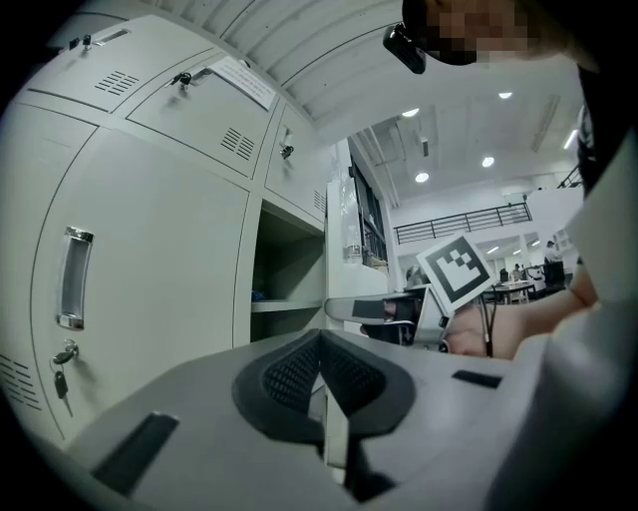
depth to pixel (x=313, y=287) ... 534 mm.
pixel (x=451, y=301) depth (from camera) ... 113 mm.
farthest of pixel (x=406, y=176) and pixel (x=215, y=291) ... Pixel (x=406, y=176).
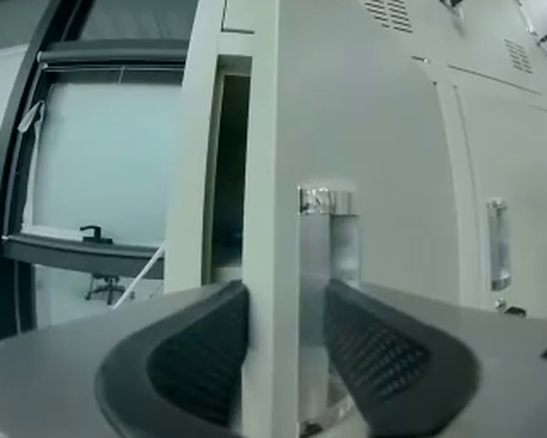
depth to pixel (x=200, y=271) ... 215 mm.
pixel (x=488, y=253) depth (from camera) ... 254 mm.
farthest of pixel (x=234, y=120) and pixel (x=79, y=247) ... Pixel (x=79, y=247).
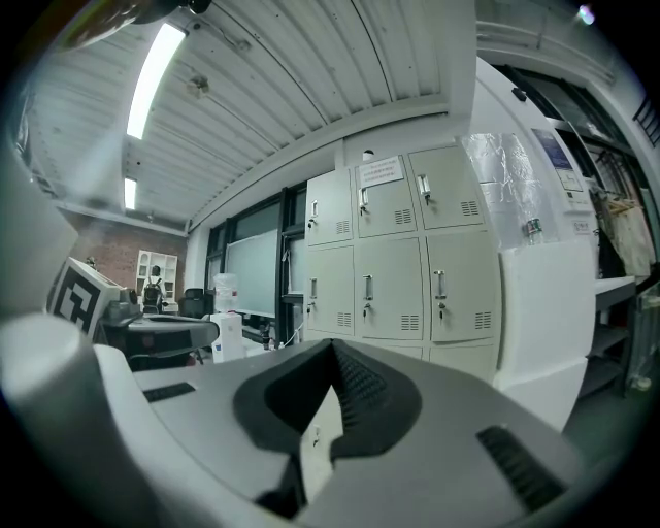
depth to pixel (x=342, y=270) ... 752 mm.
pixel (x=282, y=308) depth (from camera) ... 1918 mm.
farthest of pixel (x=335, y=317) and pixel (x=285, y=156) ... Pixel (x=285, y=156).
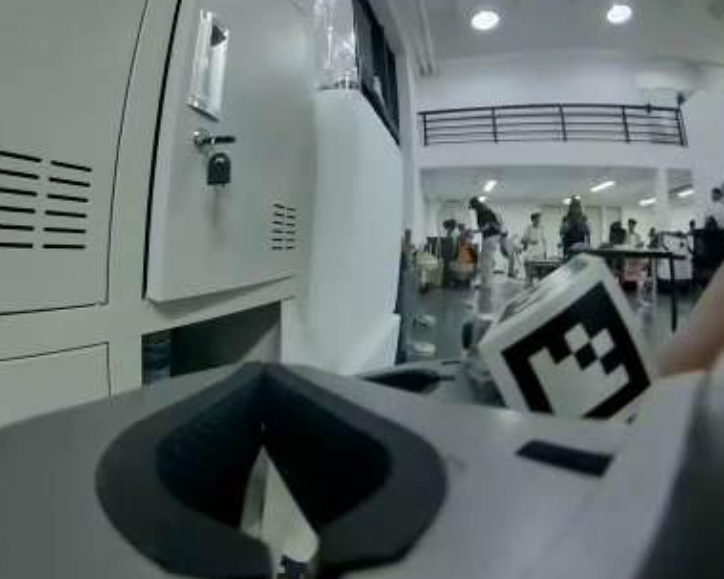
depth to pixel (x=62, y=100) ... 91 mm.
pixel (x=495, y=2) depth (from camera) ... 3645 mm.
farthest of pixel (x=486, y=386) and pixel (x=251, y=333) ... Pixel (x=251, y=333).
